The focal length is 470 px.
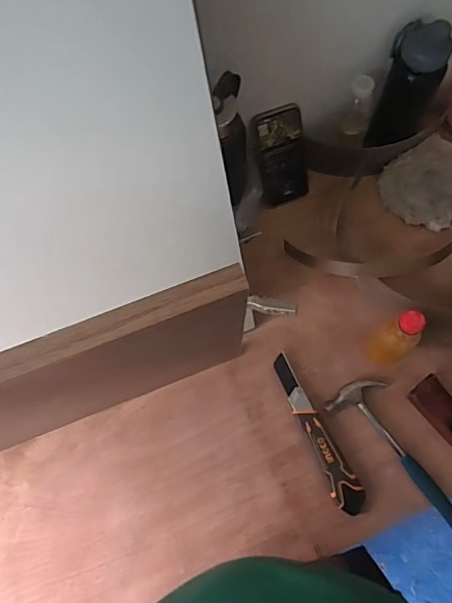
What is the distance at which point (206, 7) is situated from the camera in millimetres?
859

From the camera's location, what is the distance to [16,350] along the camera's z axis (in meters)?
0.335

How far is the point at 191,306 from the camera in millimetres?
339

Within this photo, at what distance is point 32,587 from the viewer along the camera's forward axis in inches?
26.50

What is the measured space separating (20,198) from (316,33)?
0.633 m

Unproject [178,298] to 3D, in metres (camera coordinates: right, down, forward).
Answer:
(-0.034, -0.001, 0.339)

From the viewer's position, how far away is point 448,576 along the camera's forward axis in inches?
45.36

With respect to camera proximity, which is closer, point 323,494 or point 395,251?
point 323,494

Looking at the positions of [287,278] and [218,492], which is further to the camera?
[287,278]

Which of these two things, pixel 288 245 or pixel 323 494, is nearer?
pixel 323 494

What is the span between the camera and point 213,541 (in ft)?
2.223

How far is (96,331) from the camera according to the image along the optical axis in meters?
0.337

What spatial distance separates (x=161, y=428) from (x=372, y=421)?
323 millimetres

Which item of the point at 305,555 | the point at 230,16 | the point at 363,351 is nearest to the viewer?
the point at 305,555

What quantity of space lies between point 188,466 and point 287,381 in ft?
0.653

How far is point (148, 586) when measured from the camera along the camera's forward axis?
66.0 centimetres

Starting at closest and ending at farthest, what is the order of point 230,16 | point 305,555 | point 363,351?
point 305,555 < point 363,351 < point 230,16

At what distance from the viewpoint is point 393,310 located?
70.4cm

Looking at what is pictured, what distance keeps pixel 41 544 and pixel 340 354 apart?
1.739ft

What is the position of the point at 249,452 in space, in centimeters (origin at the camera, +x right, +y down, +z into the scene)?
(3.7, 23.1, 70.9)

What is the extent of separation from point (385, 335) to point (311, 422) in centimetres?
17.1

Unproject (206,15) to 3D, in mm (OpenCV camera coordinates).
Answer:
(-35, -520, 869)

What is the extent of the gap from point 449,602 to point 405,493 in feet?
2.371
